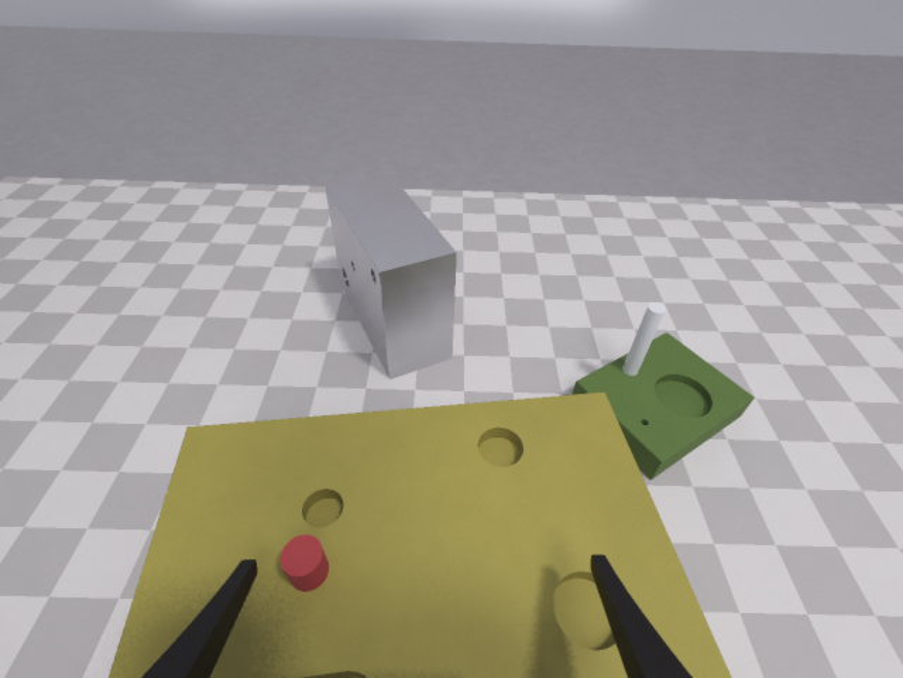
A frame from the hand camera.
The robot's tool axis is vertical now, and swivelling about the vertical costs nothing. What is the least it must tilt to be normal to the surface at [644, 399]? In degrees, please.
0

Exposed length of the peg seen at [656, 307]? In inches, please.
2.0

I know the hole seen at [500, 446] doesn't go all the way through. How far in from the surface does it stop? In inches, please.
0.3

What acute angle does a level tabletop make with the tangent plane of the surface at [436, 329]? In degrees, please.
90

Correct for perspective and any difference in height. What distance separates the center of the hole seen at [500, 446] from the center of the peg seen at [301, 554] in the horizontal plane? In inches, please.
3.6

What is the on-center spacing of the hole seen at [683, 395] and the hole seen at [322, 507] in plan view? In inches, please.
8.0

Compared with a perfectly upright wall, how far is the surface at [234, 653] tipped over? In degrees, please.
90

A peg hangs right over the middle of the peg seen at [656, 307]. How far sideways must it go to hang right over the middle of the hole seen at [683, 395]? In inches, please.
1.3

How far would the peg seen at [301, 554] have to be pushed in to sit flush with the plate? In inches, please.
0.6

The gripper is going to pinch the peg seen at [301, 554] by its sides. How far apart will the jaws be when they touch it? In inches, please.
0.6

